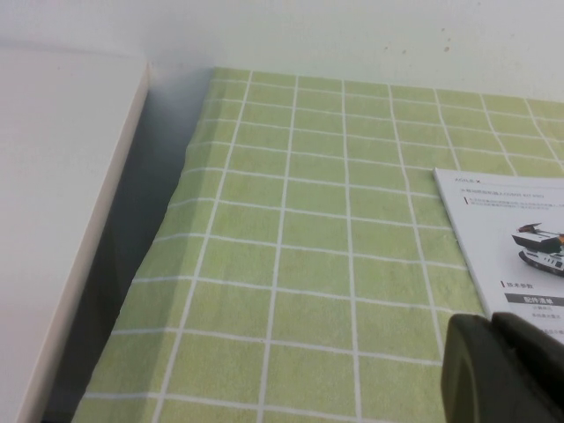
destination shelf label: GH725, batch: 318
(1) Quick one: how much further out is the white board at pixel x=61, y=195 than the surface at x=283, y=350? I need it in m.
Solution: The white board at pixel x=61, y=195 sits deeper in the scene than the surface at x=283, y=350, by 0.094m.
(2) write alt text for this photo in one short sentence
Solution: a printed white sheet lies on a green surface with pale grid lines, next to a white panel and a dark gripper.
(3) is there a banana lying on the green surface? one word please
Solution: no
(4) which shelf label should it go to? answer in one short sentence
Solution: it should go to shelf label GH725.
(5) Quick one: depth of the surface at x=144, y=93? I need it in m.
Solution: The scene depth at the surface at x=144, y=93 is 0.555m.
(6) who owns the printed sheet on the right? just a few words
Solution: can't tell from the photo
